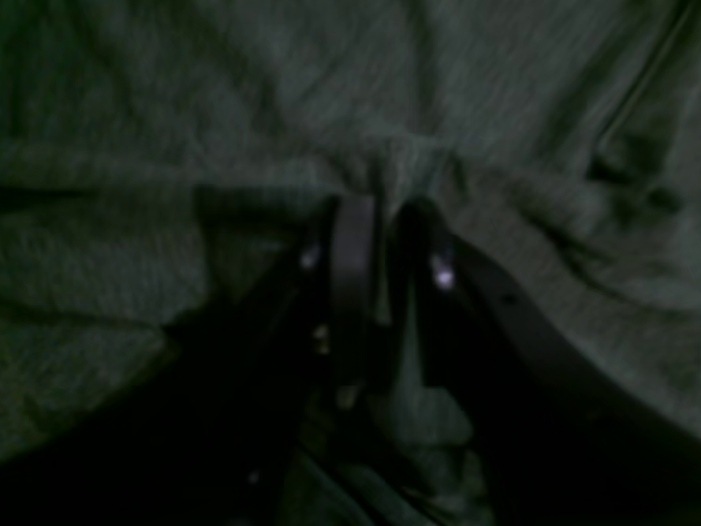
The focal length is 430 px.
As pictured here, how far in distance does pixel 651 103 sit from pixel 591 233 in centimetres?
4.1

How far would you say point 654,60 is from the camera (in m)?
0.119

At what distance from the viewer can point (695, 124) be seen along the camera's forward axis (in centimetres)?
11.1

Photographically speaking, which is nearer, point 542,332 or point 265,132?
point 542,332

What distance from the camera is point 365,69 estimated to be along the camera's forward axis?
0.130 metres

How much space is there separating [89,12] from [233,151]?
0.068 m

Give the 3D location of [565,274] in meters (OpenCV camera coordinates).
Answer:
(0.061, 0.003, 0.118)

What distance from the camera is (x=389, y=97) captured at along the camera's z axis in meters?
0.126

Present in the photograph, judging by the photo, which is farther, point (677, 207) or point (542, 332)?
point (677, 207)

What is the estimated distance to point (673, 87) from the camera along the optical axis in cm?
11.5

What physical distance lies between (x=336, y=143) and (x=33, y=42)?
0.103 metres

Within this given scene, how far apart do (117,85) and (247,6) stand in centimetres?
4.6

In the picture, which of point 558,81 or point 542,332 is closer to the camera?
point 542,332

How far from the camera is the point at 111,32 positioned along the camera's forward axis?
0.141 meters

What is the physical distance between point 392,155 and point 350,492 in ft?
0.322

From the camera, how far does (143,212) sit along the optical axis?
13.0 centimetres

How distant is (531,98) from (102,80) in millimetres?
129

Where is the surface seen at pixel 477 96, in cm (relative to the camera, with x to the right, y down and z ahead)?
(3.8, -5.0, 12.7)

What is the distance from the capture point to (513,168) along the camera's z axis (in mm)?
117

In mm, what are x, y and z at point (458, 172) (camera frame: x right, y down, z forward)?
(31, -26, 121)

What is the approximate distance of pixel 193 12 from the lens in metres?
0.137
